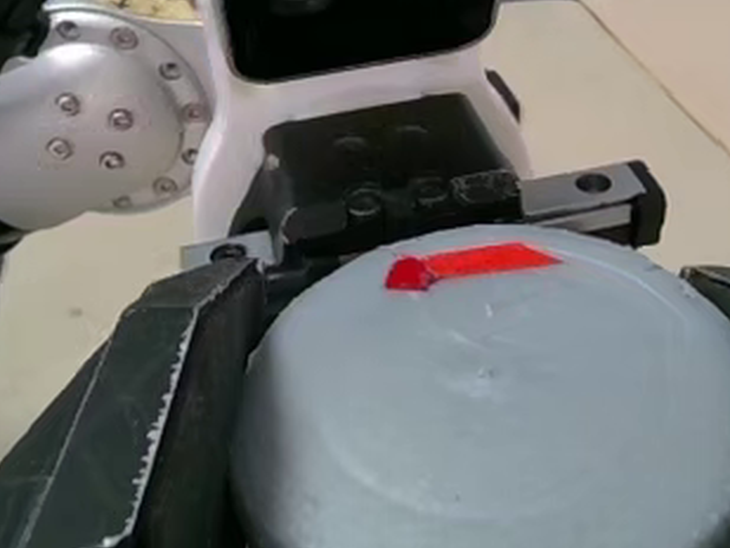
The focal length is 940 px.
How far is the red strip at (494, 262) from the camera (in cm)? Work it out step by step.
Actual size ≈ 1.8 cm
Edges: (389, 276), (551, 255)
Size in pixels = √((551 - 389)² + (276 - 255)²) = 163 px
Depth = focal length × actual size / size in pixels = 940 × 1.8 / 163 = 10.4 cm
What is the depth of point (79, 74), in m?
0.212
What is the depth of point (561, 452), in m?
0.075
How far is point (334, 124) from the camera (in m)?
0.149
